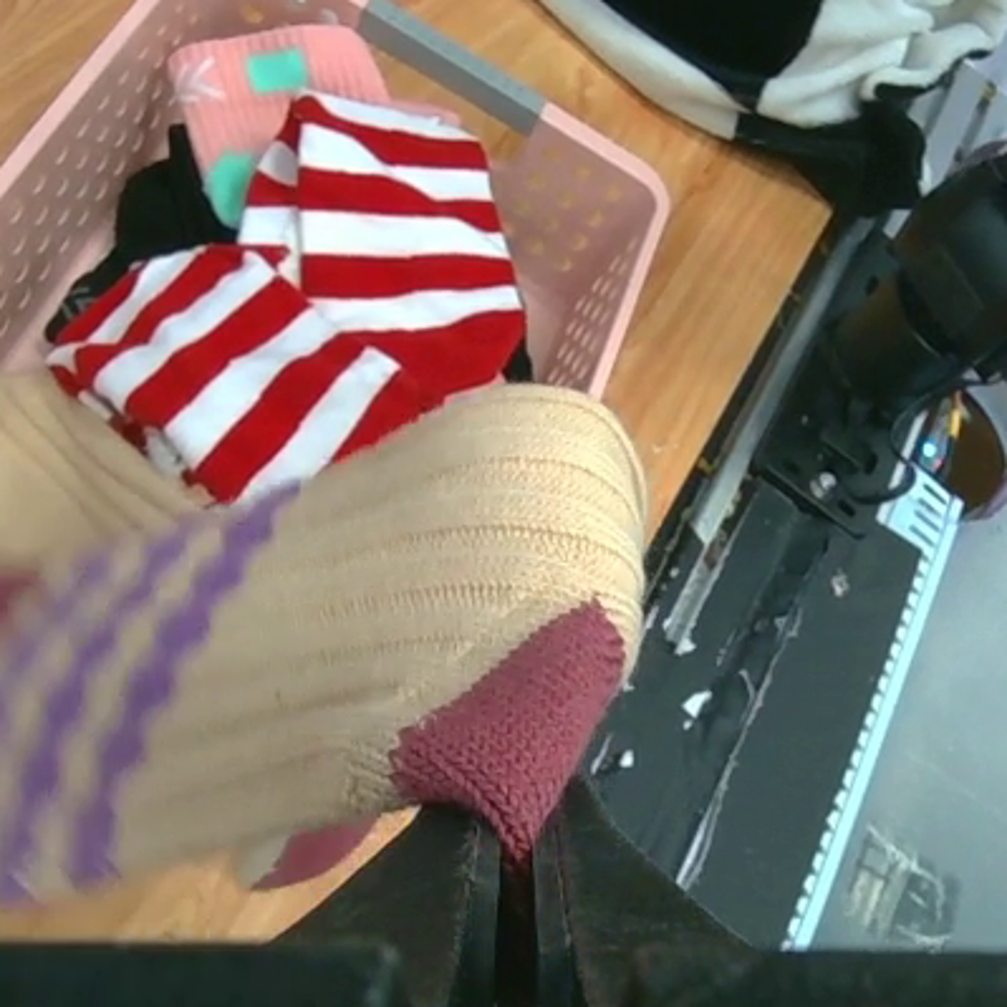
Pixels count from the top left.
[request] I'm about to grab the red-white striped sock at pixel (374,225). How wide is it, in centimetres?
[reply] It measures about 11.0 centimetres.
[request] From where the camera stands, is the pink basket or the beige sock at pixel (3,480) closer?
[reply] I'd say the beige sock.
[request] Need depth of the red-white striped sock at pixel (374,225) from the camera. Report lengths in centimetres.
[reply] Around 38.6 centimetres.
